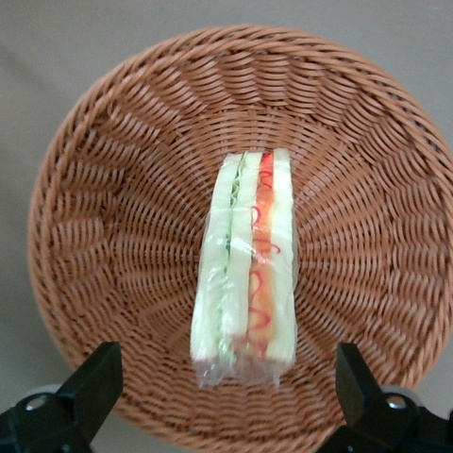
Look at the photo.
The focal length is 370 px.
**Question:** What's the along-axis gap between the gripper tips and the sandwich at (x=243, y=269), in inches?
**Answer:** 1.3 inches

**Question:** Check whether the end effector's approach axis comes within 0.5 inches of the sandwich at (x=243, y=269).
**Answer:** nope

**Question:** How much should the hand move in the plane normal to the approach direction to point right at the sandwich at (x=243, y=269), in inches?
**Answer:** right: 0.1 inches and up: 1.1 inches

